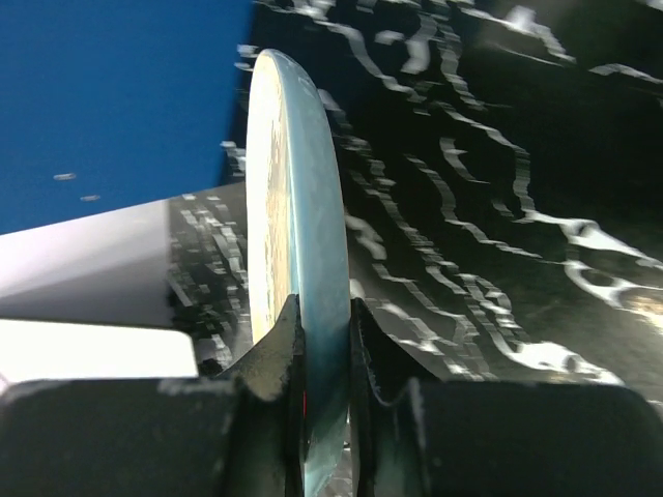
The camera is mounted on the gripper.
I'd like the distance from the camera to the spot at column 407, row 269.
Approximately 23.6 centimetres.
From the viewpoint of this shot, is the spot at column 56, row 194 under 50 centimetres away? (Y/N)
Y
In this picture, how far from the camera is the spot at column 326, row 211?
10.8 centimetres from the camera.
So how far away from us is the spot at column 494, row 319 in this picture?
About 20.0 centimetres.
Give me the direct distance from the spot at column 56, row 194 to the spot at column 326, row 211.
~30.5 centimetres
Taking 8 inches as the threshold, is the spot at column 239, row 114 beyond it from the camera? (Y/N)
Y
